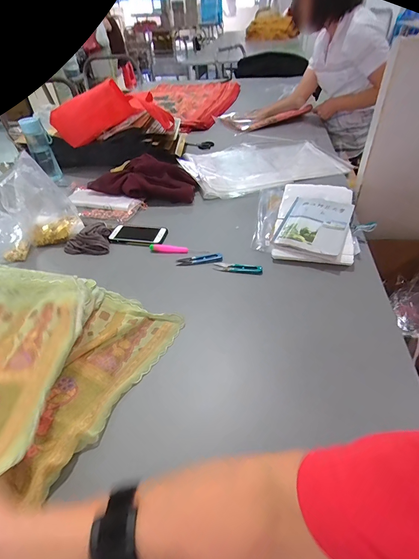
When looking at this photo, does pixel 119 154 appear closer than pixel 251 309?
No

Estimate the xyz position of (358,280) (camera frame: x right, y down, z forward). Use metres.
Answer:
(0.284, 0.002, 0.578)

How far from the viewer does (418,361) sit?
63.4 centimetres

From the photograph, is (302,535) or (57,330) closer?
(302,535)

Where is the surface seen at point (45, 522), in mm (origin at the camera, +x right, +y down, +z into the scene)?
(-136, 202, 251)

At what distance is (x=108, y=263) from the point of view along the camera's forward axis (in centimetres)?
70.7

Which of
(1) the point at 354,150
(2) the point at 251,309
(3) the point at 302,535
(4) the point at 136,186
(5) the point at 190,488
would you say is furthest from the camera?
(1) the point at 354,150

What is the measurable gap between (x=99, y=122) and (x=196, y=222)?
469 millimetres

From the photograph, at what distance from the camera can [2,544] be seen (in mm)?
243

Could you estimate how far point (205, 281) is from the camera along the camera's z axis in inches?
26.11

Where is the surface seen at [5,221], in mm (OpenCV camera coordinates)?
(-498, -141, 737)

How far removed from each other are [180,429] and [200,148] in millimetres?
943

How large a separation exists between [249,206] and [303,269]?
262mm

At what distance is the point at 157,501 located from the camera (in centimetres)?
24.3

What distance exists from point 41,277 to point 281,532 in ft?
1.734

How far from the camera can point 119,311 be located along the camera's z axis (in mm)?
552

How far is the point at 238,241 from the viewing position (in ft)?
2.443

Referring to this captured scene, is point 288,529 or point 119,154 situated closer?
point 288,529

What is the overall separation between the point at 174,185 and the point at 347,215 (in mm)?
456

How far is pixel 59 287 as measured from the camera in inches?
21.00

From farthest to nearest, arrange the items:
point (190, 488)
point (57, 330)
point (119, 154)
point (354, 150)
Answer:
point (354, 150) > point (119, 154) > point (57, 330) > point (190, 488)

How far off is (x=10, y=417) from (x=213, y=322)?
15.89 inches

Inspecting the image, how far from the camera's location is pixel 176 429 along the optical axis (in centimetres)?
67.4
